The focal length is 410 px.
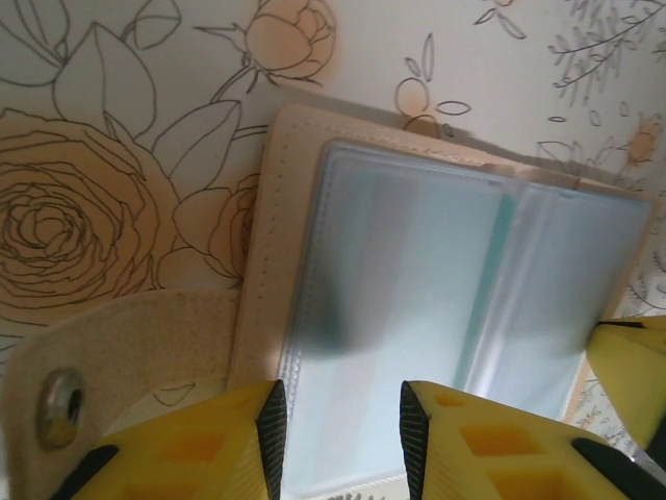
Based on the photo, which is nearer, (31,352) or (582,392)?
(31,352)

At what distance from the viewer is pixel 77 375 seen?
0.077m

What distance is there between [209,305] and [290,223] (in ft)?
0.083

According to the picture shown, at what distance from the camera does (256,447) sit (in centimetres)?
6.6

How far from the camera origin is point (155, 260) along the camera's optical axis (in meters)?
0.081

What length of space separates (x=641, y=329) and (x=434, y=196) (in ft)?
0.340

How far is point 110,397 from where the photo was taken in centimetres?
8.2

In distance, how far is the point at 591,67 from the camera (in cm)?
12.2

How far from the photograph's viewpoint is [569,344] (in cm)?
15.6

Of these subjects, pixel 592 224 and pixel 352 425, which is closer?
pixel 352 425

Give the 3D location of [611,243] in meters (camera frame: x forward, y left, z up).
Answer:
(0.149, -0.102, 0.003)

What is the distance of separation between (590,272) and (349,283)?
102 mm

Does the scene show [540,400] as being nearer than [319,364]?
No

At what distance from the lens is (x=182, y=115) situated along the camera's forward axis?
0.075m

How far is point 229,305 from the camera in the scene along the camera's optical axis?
9.1 centimetres

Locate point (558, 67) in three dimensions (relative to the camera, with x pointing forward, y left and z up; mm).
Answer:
(116, -64, 53)

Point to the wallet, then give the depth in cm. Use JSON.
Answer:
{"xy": [416, 314], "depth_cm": 11.2}

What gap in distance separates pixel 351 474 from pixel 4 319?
0.330 ft

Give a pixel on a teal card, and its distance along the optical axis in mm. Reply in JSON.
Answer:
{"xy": [498, 271], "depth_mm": 122}
